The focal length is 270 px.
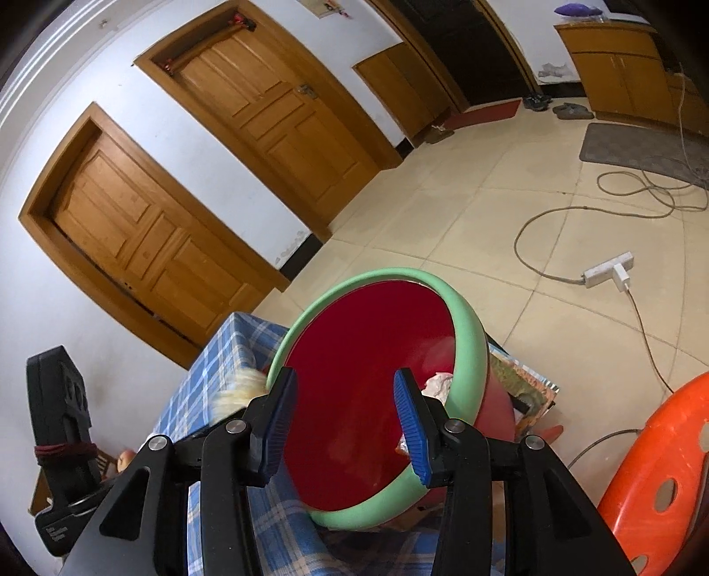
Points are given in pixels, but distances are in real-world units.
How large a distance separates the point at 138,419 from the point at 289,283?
1.687 meters

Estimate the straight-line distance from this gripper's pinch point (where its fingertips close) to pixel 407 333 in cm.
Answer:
22.0

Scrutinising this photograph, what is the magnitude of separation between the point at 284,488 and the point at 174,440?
1.005 ft

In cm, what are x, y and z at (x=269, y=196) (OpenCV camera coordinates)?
(-51.8, -69.5, 164.7)

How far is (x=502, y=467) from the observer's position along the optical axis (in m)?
0.062

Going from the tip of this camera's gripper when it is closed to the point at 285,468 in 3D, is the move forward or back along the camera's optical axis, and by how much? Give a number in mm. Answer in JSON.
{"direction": "forward", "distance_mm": 61}

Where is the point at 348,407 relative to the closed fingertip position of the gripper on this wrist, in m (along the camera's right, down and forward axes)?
(-0.002, 0.104, 0.222)

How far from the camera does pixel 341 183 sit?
2.064 m

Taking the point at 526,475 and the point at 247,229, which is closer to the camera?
the point at 526,475

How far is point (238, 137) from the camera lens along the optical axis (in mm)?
1482

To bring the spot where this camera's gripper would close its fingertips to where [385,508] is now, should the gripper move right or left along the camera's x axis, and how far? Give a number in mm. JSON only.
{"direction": "right", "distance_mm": 20}

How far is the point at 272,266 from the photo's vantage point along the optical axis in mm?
1797

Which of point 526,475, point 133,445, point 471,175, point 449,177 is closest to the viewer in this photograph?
point 526,475

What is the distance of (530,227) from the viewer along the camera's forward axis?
812 millimetres

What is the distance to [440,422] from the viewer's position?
80mm

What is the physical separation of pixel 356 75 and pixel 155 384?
9.222 ft

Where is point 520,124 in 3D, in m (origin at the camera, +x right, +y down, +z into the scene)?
(1.125, -1.167, 1.239)

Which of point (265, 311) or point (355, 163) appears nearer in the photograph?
point (265, 311)

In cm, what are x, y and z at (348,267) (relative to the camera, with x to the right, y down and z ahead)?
(0.1, -19.5, 148.8)

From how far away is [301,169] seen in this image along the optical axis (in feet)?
6.155

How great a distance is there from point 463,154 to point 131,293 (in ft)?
8.311

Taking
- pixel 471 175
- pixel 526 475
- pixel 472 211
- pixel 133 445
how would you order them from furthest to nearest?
pixel 133 445, pixel 471 175, pixel 472 211, pixel 526 475

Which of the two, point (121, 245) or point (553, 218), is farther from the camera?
point (121, 245)

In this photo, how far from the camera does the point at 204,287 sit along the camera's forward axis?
6.022 ft

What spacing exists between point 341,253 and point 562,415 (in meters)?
1.437

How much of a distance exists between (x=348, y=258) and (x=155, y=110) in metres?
1.633

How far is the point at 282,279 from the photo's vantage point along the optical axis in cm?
185.1
